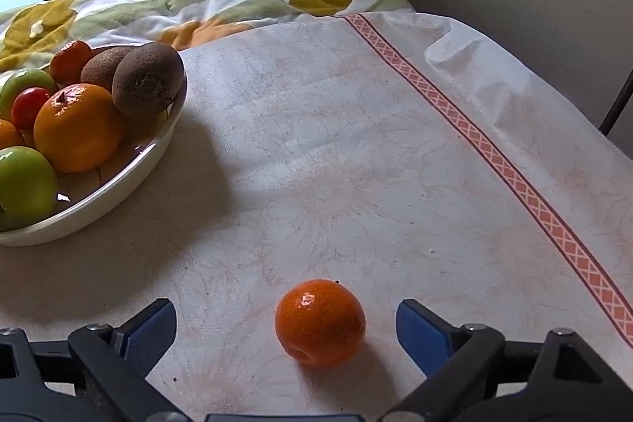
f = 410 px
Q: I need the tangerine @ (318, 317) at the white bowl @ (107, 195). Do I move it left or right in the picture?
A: Left.
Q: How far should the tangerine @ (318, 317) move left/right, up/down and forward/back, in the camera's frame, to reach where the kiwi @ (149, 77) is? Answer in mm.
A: 89 mm to the left, 115 mm up and 61 mm forward.
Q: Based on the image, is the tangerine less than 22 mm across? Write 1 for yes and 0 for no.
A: 0
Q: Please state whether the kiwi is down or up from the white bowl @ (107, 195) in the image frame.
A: Up.
